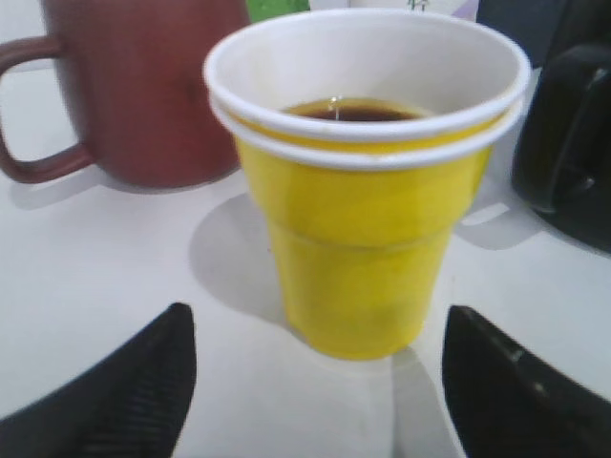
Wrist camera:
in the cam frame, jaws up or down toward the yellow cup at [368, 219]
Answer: up
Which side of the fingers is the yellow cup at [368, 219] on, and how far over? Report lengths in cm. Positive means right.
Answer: 1.0
